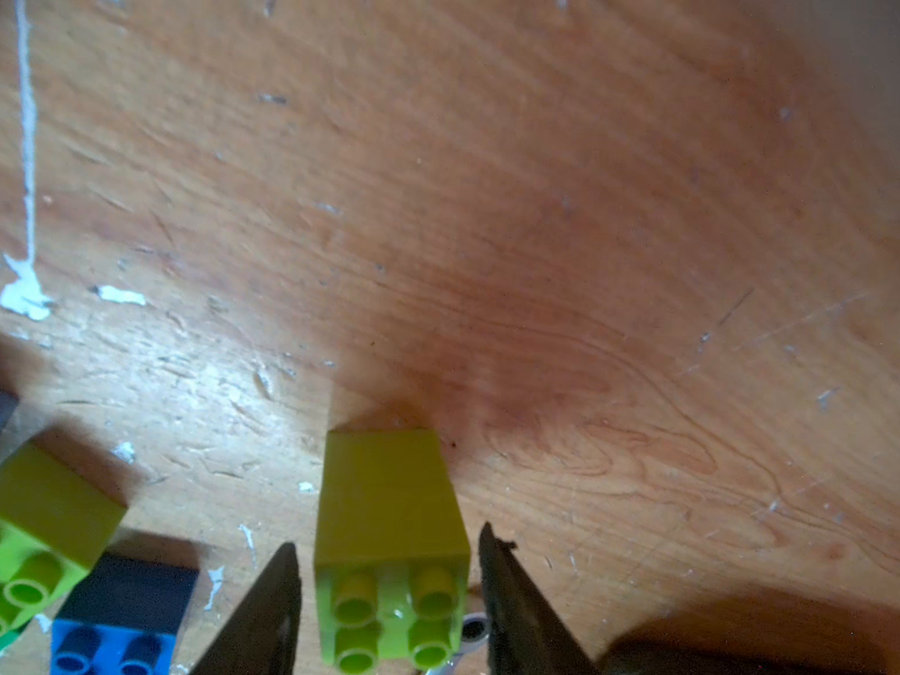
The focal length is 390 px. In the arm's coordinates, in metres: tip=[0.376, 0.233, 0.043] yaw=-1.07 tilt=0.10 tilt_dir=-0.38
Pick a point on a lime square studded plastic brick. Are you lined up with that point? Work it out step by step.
Lime square studded plastic brick: pixel (392, 531)
Going straight down, the gripper lands at: (395, 565)
Gap right in the image ≈ -0.002 m
Gap up in the image ≈ 0.016 m
Image right, in the arm's axes = (cos(yaw), sin(yaw)) = (cos(-1.07), sin(-1.07)) = (0.480, -0.877)
Image up, in the arm's axes = (-sin(yaw), cos(yaw)) = (0.877, 0.480)
Move = gap right × image right + gap up × image up = -0.002 × (0.480, -0.877) + 0.016 × (0.877, 0.480) = (0.013, 0.009) m
Goal = tip + move = (0.376, 0.233) + (0.013, 0.009) = (0.389, 0.242) m
Length of the move = √(0.013² + 0.009²) = 0.016 m
Lined up (within 0.02 m)? 0.016 < 0.02, so yes
